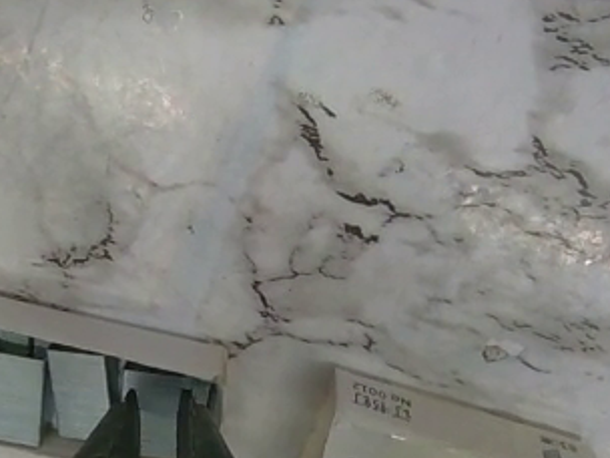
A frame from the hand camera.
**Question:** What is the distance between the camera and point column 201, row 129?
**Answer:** 0.142 m

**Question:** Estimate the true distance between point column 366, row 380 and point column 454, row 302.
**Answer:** 0.023 m

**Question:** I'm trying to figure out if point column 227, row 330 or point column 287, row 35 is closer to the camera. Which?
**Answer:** point column 287, row 35

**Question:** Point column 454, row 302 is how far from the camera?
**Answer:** 0.155 m

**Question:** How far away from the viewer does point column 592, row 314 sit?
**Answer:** 0.155 m

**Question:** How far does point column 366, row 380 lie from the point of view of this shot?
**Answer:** 0.160 m

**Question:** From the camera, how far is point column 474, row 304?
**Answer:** 0.155 m

